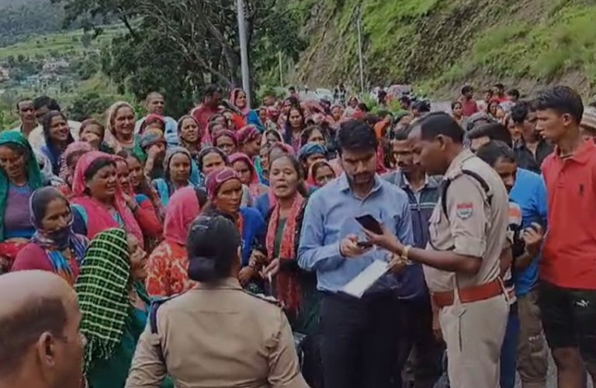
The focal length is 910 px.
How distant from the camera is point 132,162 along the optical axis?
641 centimetres

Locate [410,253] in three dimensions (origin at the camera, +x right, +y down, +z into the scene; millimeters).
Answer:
(529, 280, 4273)

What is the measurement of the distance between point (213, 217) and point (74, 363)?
4.64 ft

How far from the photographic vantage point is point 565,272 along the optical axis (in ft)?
16.5

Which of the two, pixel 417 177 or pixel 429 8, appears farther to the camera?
pixel 429 8

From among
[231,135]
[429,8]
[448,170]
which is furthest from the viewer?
[429,8]

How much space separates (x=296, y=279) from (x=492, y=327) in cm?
148

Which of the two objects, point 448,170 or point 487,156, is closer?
point 448,170

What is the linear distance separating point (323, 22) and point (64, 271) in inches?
1762

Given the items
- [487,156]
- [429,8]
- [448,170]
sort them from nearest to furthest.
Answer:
[448,170]
[487,156]
[429,8]

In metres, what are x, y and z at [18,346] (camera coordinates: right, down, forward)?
(-0.59, 0.32, 1.91)

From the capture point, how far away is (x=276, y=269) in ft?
17.8

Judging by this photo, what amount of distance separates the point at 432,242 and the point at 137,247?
1493 mm

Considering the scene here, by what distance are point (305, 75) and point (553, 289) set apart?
42035 millimetres

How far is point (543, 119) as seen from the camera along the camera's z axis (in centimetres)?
499

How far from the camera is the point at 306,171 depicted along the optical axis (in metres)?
6.77

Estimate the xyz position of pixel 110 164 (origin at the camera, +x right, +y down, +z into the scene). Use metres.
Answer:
(-1.10, -0.18, 5.34)

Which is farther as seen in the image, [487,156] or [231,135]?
[231,135]

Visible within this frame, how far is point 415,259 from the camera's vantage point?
4.27m

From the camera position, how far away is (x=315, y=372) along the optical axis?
5.51m

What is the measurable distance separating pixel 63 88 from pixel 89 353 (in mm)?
45584

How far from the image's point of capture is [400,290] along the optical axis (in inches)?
203

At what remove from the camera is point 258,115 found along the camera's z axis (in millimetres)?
13031
